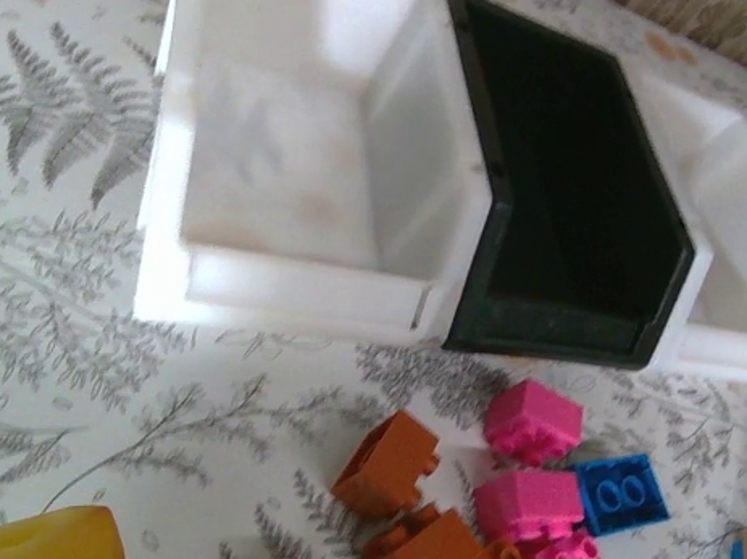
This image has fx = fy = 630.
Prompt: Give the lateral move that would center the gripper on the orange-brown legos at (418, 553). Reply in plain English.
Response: Looks like 0.3 cm to the left.

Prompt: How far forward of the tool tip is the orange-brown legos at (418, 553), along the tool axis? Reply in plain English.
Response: Something like 8.5 cm.

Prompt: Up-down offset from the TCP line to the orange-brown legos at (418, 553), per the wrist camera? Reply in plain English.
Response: 9.8 cm down relative to the gripper axis.

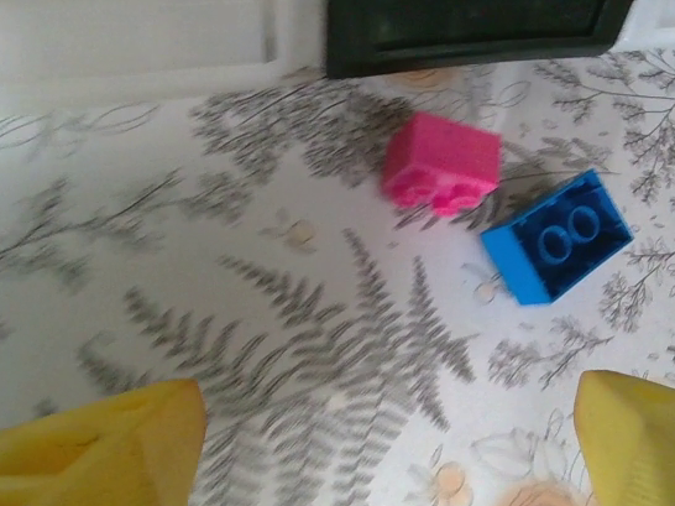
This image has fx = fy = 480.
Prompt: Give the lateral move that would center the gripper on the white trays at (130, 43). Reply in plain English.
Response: Looks like 6.6 cm to the left.

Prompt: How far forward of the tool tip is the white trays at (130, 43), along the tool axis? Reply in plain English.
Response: Something like 6.1 cm.

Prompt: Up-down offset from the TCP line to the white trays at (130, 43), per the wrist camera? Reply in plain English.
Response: 6.0 cm up relative to the gripper axis.

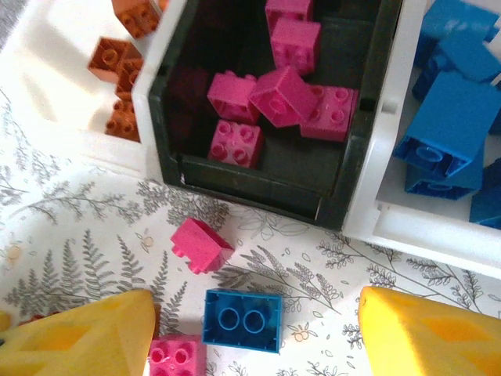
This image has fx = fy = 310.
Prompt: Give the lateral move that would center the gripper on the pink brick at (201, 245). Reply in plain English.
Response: Looks like 3.3 cm to the left.

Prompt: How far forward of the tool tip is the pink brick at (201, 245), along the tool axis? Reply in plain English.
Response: Something like 9.0 cm.

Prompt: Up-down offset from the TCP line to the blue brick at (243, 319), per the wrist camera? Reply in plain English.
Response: 7.8 cm down relative to the gripper axis.

